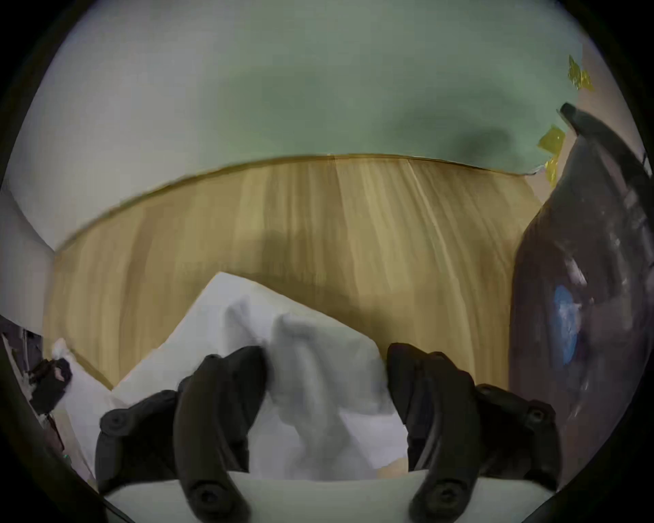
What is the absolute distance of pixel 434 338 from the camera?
113 mm

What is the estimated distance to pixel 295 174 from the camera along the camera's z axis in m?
0.171

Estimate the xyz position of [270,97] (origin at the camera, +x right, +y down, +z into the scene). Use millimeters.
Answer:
(-47, -136, 118)

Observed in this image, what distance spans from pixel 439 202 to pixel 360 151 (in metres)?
0.094

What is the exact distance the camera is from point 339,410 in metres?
0.095

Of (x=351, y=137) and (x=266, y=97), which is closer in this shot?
(x=266, y=97)

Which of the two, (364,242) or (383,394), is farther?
(364,242)

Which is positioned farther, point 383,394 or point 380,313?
point 380,313

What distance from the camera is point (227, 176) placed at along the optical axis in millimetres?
174

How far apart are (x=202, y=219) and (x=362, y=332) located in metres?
0.167

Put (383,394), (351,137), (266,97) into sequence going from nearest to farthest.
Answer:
(383,394) < (266,97) < (351,137)

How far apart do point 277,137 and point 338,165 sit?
0.214 feet

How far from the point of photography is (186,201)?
6.46 inches

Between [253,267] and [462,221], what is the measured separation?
0.186 meters

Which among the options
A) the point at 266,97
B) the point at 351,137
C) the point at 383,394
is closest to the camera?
the point at 383,394

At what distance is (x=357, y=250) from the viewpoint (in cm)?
14.0

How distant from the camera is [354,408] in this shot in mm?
95

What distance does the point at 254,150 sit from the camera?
0.162 m

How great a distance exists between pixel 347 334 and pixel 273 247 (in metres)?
0.082

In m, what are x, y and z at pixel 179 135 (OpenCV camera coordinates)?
(-0.142, -0.122, 0.123)

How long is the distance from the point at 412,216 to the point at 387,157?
7.7cm

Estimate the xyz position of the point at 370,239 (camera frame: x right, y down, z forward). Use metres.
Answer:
(0.032, -0.017, 0.143)

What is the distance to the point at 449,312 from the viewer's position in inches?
4.73
